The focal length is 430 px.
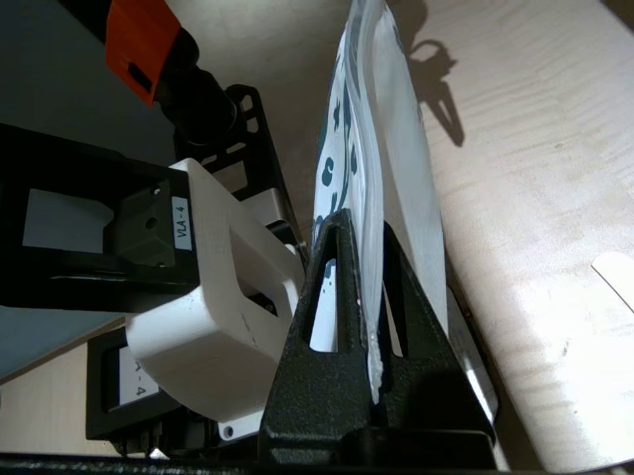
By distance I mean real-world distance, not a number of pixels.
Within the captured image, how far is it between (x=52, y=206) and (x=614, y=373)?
3.492 ft

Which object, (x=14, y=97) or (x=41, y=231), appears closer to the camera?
(x=14, y=97)

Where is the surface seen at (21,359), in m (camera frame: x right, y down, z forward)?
(-1.060, 0.437, 1.520)

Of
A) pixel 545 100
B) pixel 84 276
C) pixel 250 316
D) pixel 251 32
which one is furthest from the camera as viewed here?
pixel 251 32

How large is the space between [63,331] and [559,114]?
1.584 m

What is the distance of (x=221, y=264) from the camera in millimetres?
293

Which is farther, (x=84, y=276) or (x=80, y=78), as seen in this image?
(x=80, y=78)

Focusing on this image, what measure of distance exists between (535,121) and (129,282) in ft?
1.093

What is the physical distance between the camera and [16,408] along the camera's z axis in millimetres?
1529

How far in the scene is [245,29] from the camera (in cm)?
165.3

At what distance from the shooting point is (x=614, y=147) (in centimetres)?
32.2

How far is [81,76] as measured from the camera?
778 millimetres

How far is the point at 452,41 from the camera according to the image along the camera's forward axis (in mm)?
425

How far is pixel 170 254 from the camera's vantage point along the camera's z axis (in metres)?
0.255

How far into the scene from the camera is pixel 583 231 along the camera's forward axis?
1.011ft

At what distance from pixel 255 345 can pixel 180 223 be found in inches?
3.85

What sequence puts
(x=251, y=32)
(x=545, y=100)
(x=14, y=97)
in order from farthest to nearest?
1. (x=251, y=32)
2. (x=14, y=97)
3. (x=545, y=100)

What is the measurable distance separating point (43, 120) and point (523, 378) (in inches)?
36.08

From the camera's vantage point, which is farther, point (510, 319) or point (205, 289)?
point (510, 319)

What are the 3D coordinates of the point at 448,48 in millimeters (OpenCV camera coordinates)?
(130, -188, 423)

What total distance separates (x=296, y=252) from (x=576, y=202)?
0.302 metres

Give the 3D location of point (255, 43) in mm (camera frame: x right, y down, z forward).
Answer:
(-230, -725, 1596)

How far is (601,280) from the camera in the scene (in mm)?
291
